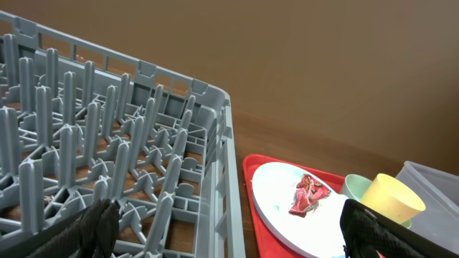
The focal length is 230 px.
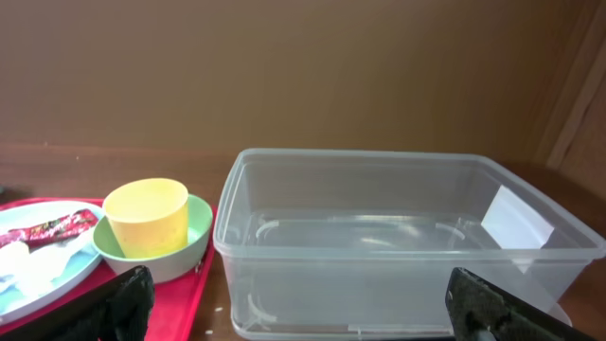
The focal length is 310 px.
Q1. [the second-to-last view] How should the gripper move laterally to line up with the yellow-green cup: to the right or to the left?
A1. right

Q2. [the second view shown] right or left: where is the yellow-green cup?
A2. left

